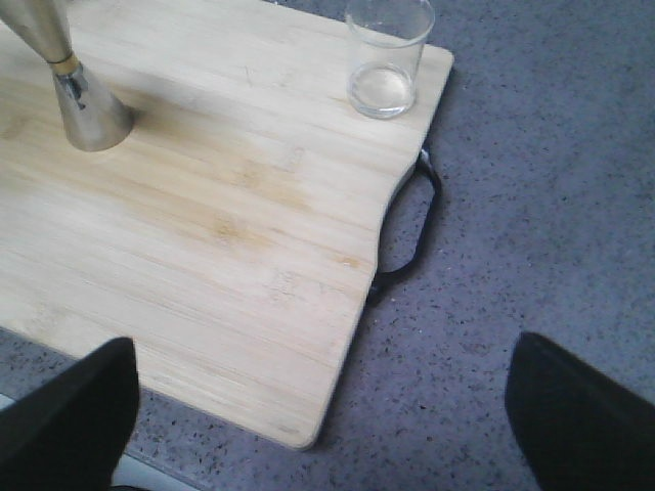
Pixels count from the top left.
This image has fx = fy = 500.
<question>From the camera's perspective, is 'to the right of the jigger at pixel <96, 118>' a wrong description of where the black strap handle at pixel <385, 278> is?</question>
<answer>no</answer>
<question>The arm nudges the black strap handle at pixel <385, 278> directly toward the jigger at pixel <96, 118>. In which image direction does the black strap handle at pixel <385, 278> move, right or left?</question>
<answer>left</answer>
